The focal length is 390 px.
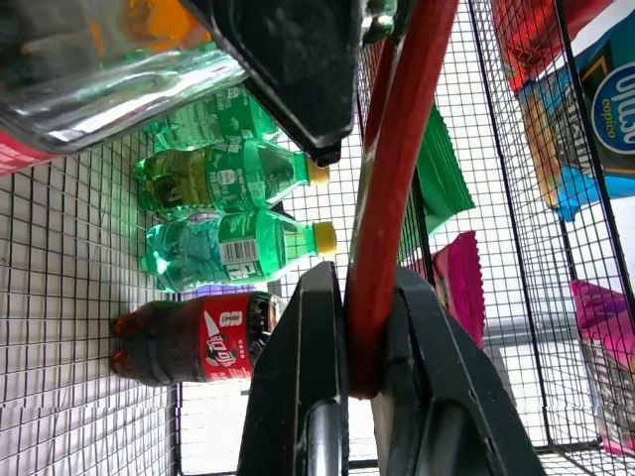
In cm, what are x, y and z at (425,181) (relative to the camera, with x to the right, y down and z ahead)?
(6.3, -3.1, 21.8)

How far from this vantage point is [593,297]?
0.336 meters

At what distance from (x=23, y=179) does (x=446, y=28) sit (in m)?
0.222

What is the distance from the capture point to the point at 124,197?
0.305m

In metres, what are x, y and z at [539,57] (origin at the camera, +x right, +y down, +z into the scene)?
(0.210, -0.167, 0.358)

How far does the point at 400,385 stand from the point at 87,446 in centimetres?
24.2

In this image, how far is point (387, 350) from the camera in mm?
68

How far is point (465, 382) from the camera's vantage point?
61 mm

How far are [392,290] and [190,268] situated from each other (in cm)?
27.5

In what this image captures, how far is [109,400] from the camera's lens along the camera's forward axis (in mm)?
259

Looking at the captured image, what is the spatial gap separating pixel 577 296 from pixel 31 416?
0.420 m

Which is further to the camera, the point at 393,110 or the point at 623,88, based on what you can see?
the point at 623,88

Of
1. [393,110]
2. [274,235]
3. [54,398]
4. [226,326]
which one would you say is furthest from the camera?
[274,235]

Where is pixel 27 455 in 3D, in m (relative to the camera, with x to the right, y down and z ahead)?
(-0.133, 0.103, 0.181)

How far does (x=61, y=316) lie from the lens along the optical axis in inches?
8.67

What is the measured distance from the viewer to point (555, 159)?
1.069ft

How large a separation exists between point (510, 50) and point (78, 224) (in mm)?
422

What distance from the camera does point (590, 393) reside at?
1.029ft

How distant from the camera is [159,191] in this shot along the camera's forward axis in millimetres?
323

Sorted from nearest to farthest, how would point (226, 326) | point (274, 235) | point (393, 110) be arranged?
point (393, 110) < point (226, 326) < point (274, 235)

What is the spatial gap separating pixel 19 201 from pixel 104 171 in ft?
0.291

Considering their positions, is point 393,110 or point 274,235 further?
point 274,235

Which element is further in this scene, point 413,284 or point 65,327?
point 65,327
